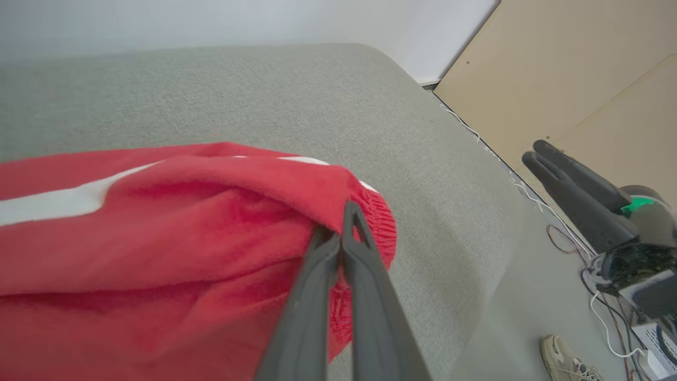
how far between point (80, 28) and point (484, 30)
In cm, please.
Looks like 128.2 centimetres.
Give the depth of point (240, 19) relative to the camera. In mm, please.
It's roughly 460 millimetres from the lens.
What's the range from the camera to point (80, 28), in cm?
33.1 centimetres.
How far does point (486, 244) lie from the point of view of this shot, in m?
Roughly 0.343 metres.
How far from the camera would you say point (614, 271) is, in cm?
Close to 16.2 centimetres.
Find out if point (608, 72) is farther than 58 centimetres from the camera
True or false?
True
